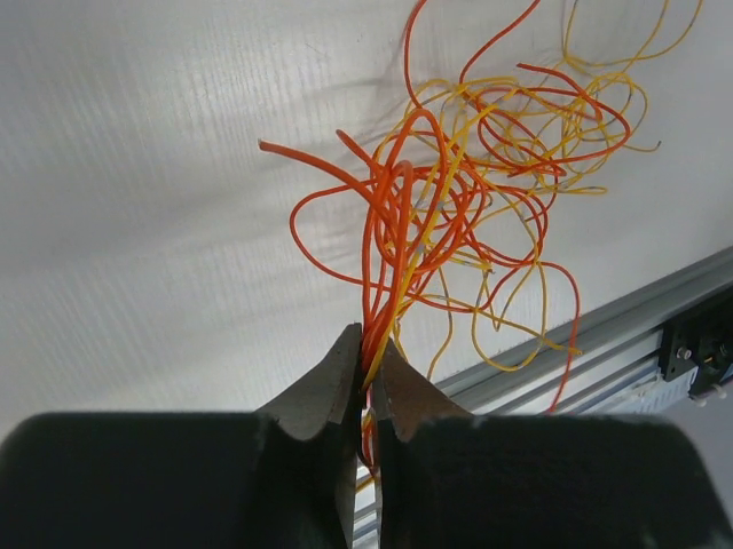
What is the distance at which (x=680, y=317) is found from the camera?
0.409 metres

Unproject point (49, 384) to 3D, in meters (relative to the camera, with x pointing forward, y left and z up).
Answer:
(0.193, 0.139, -0.045)

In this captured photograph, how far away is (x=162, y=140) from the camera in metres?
0.180

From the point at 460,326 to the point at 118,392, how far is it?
0.198 metres

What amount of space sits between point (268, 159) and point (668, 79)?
278 millimetres

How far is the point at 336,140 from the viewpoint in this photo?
0.212 metres

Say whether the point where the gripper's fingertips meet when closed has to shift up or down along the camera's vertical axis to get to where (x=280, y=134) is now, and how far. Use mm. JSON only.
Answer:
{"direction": "up", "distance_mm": 83}

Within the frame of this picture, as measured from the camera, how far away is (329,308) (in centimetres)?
24.2

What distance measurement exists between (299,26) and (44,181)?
118 mm

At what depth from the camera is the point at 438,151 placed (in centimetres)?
23.9

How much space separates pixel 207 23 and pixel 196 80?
0.022 meters

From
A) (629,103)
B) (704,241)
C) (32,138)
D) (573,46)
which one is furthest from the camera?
(704,241)

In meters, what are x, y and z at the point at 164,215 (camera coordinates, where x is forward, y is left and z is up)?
(0.190, 0.087, 0.028)

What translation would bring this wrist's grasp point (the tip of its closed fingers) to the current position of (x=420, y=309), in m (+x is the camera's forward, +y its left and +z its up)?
(0.123, -0.033, 0.000)

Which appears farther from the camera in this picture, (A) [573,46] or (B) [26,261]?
(A) [573,46]

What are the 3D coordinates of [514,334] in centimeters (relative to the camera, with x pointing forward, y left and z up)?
(32.1, -10.4, -3.8)

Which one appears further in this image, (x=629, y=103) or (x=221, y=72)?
(x=629, y=103)

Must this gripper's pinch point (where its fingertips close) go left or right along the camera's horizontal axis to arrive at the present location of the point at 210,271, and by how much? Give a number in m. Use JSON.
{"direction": "left", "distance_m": 0.072}

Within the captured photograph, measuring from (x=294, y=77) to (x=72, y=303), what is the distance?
0.134m

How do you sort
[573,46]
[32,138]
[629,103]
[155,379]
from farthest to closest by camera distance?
[629,103] → [573,46] → [155,379] → [32,138]

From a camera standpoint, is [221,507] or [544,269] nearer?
[221,507]

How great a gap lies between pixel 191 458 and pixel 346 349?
0.282 feet

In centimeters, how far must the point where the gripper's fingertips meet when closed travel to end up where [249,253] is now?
8.9

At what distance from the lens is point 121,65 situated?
16.6 cm

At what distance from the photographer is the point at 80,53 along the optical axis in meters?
0.159

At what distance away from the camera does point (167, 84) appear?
0.174 m

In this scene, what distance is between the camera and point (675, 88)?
30.6cm
